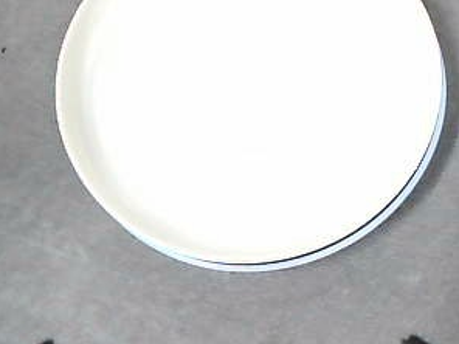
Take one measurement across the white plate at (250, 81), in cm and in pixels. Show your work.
Real size ~ 20.4 cm
Opposite edges: (79, 175), (421, 4)
Apparent size = sqrt((421 - 79)**2 + (175 - 4)**2) = 382 px
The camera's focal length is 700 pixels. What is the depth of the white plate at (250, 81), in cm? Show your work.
Depth = focal length * real size / apparent size = 700 * 20.4 / 382 = 37.4 cm
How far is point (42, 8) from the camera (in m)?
0.444
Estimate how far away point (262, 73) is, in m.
0.404
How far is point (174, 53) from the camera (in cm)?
40.9
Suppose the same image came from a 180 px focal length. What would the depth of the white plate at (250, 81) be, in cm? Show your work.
Depth = focal length * real size / apparent size = 180 * 20.4 / 382 = 9.6 cm
